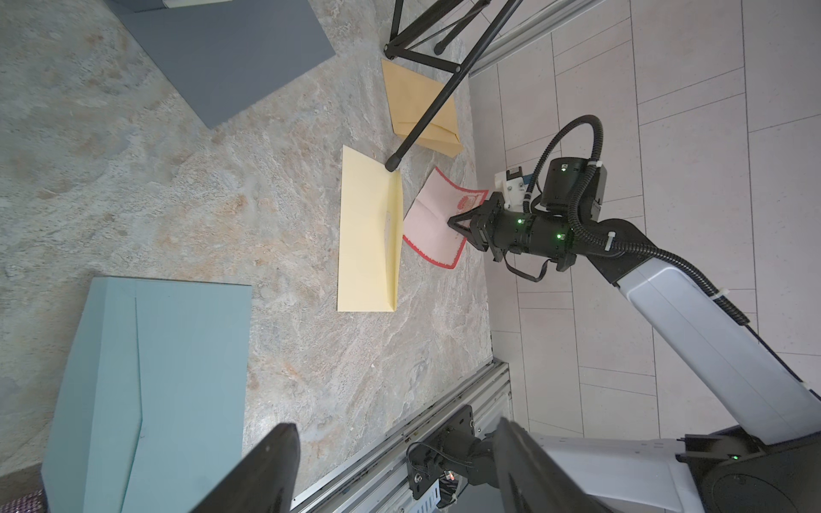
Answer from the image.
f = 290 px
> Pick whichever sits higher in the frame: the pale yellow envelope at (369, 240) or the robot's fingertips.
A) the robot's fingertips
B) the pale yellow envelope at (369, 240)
B
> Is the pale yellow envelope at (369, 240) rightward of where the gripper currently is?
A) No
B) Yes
A
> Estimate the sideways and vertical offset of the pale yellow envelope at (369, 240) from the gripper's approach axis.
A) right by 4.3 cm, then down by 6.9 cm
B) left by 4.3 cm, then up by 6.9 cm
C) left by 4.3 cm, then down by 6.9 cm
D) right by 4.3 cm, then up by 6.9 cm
C
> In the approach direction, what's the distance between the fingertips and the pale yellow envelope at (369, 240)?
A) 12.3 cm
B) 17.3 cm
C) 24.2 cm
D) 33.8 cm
D
